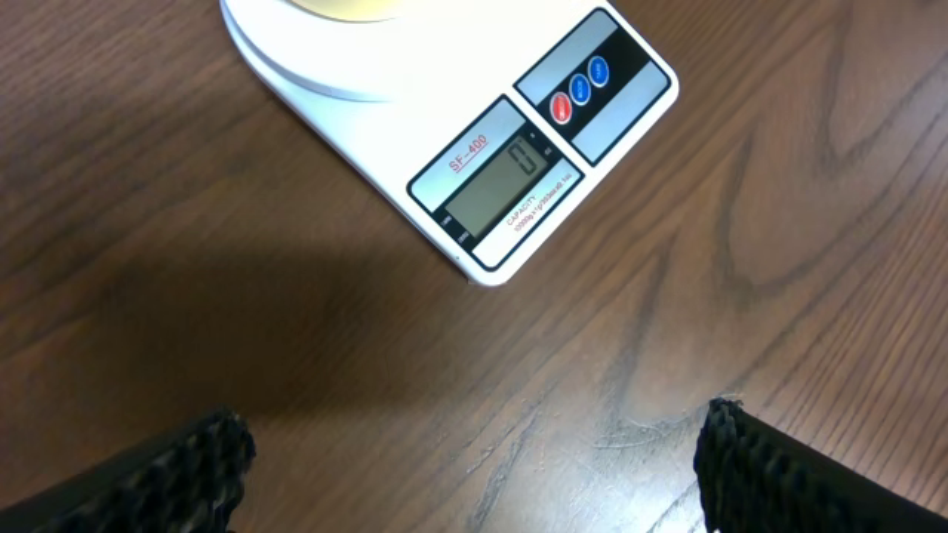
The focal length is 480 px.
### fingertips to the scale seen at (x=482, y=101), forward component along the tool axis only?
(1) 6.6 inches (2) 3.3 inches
1

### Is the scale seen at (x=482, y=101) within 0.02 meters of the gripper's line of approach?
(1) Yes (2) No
2

